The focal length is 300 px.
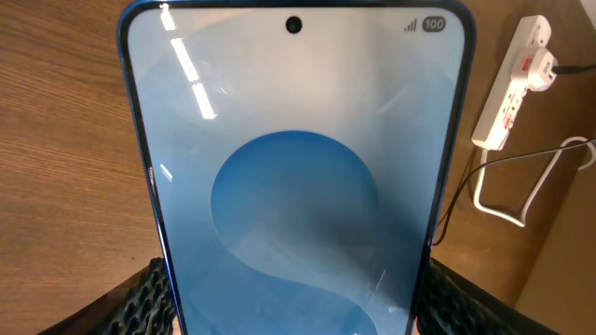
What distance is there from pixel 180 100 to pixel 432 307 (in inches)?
3.40

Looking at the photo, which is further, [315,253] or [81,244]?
[81,244]

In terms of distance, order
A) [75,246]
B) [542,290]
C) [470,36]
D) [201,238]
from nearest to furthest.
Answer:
[470,36] < [201,238] < [75,246] < [542,290]

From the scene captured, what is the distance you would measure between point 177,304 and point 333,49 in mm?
85

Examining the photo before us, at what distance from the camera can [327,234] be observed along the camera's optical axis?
0.084 meters

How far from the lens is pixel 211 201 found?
0.080 meters

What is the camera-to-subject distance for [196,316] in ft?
0.304

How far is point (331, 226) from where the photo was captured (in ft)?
0.271

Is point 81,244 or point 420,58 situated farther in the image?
point 81,244

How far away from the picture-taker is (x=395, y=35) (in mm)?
64

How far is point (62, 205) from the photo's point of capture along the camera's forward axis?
9.34 inches

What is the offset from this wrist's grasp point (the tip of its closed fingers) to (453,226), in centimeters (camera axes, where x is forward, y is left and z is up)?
(42.4, -26.7, -6.7)

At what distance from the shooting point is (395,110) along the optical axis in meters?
0.069

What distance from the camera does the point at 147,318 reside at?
78mm

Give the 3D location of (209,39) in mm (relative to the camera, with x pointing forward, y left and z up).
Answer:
(66, 20, 28)

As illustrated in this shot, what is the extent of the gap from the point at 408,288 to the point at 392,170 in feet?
0.127

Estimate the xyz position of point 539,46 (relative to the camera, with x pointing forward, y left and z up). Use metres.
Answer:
(0.434, -0.349, 0.177)

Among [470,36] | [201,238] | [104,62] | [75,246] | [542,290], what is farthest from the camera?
[542,290]

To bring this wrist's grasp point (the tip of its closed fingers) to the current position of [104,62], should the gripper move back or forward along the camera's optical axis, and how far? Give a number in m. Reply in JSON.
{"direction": "forward", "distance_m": 0.132}

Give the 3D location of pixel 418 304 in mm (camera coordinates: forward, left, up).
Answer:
(91, -36, -41)

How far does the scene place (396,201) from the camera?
78 mm

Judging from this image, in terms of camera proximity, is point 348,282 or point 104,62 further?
point 104,62

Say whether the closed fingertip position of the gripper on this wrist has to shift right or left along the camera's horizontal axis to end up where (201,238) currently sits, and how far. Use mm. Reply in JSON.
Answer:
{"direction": "left", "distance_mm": 26}

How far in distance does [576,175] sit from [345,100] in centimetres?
93.9

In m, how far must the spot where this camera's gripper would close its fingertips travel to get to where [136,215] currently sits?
0.222

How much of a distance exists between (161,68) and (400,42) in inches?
2.10

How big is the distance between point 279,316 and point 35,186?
0.772ft
